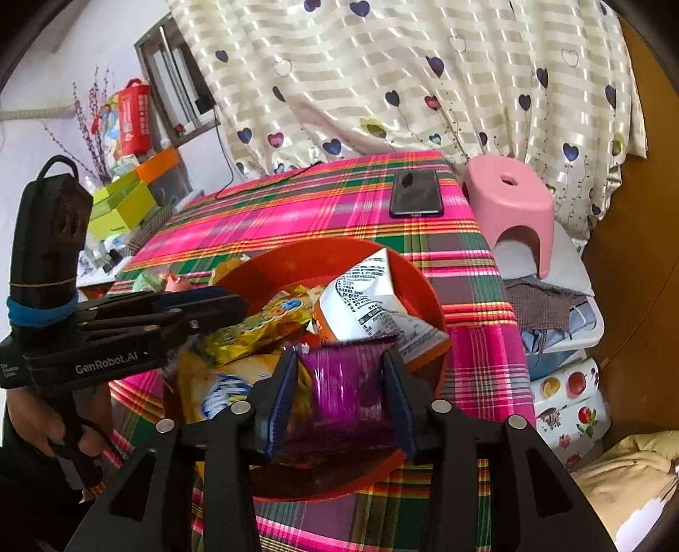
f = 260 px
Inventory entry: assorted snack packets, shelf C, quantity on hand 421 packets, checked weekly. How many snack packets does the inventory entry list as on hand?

421 packets

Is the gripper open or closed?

The gripper is open, with its two fingers apart.

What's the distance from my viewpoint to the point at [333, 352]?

Approximately 10.6cm

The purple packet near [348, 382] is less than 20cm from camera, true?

Yes

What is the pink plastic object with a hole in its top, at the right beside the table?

It is a small plastic stool.

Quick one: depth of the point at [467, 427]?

Approximately 6.4cm

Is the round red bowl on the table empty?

No, it isn't.

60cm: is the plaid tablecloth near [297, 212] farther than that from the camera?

No

